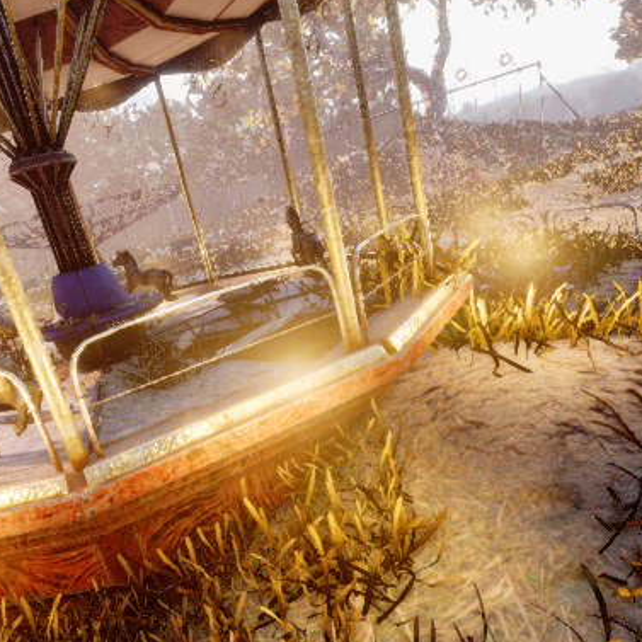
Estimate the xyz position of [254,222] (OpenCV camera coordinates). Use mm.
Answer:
(-6929, -9319, 55525)

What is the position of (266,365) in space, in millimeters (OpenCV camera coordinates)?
(-447, 375, 4272)

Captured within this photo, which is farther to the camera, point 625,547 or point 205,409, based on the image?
point 205,409

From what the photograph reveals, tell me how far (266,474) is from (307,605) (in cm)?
91

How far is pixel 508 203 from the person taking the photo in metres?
20.3

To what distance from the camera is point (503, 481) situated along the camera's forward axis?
322 cm

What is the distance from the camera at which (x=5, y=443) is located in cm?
374

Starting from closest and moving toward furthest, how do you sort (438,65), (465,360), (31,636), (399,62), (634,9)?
(31,636)
(465,360)
(399,62)
(438,65)
(634,9)

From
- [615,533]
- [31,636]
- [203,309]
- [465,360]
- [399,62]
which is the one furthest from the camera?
[203,309]

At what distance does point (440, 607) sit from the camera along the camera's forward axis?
267cm

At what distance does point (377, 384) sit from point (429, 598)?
127 cm

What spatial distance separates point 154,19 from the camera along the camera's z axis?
6.91m

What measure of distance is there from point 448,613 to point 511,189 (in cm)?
2554

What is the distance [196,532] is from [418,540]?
135 centimetres

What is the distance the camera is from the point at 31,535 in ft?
8.61

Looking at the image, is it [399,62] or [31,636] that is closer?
[31,636]

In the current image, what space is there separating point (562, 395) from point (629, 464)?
2.04 feet

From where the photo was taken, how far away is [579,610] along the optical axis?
249 cm

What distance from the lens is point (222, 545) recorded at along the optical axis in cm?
307

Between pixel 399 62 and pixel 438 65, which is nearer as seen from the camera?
pixel 399 62

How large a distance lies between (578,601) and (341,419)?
1.67 meters

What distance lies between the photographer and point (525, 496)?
3096mm

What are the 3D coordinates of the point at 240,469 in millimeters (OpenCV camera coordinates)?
(-505, 936, 3260)
